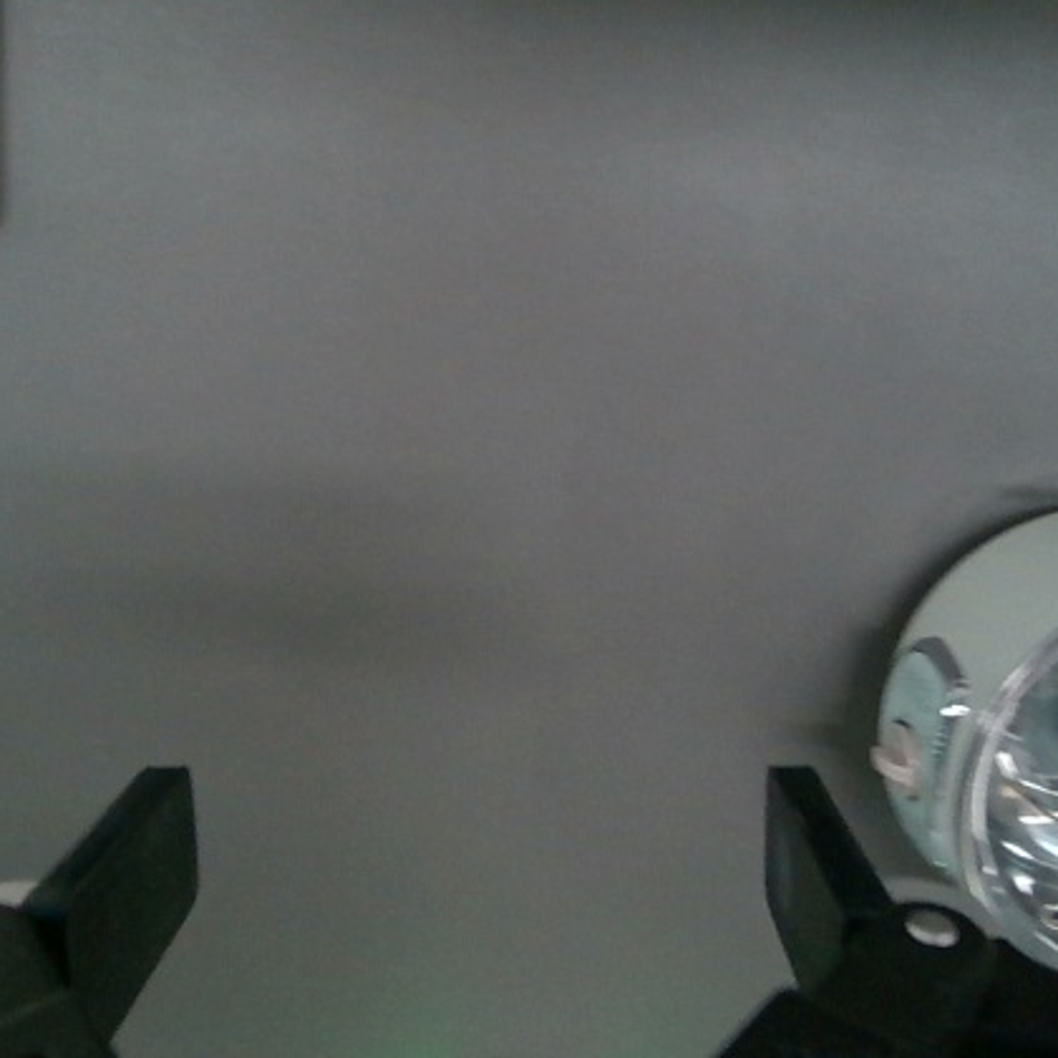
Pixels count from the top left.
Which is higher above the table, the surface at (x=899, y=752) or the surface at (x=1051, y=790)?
the surface at (x=899, y=752)

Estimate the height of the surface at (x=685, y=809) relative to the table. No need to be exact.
roughly 0.00 m

